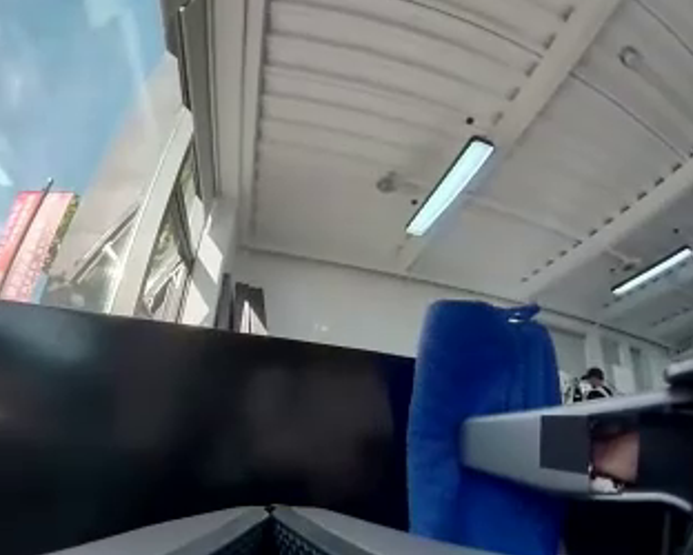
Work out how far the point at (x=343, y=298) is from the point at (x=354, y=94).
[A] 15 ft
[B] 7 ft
[B]
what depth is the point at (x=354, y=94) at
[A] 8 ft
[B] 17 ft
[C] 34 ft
[A]
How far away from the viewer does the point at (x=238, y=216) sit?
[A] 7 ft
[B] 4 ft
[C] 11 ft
[C]
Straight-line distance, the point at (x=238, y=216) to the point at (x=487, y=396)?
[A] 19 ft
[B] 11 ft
[B]
